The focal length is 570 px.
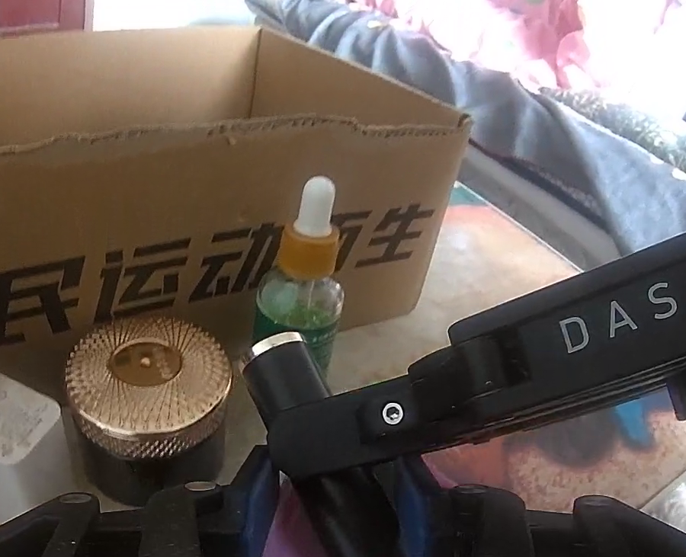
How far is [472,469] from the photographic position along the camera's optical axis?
22.7 centimetres

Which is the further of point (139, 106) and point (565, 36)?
point (565, 36)

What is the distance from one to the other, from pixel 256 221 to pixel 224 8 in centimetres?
205.3

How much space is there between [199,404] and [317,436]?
0.062 metres

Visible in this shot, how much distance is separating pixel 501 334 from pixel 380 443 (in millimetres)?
37

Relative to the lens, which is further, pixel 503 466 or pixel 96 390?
pixel 503 466

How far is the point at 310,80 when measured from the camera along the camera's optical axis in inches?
13.98

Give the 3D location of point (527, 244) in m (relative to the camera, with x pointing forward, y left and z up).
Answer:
(0.428, -0.141, 0.028)

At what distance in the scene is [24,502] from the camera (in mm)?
147

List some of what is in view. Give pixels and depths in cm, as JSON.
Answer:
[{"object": "gold-lidded jar", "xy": [149, 395], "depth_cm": 17.2}, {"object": "black tube", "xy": [337, 497], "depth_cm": 13.1}, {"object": "cardboard box", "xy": [93, 193], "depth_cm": 17.0}]

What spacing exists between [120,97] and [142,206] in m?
0.219

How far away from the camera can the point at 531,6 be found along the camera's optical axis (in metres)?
1.147

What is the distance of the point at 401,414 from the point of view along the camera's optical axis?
0.116m

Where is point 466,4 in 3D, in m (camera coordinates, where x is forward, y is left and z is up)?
(0.904, -0.211, 0.479)

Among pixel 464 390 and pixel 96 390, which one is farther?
pixel 96 390

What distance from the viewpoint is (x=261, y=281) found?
0.771 ft

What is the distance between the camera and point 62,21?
1.712 meters

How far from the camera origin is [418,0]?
0.930 m
